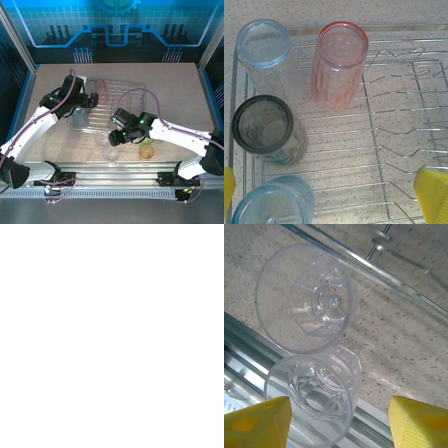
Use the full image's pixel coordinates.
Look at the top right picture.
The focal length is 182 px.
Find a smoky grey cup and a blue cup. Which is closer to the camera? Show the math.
Smoky grey cup: pixel (263, 125), depth ~ 18.0 cm
Blue cup: pixel (272, 205), depth ~ 15.5 cm
Compare the depths: 15.5 < 18.0
Closer: blue cup
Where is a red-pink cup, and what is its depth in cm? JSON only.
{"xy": [338, 63], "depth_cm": 20.7}
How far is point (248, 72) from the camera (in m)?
0.226
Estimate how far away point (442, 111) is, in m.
0.367
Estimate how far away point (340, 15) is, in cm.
42.7
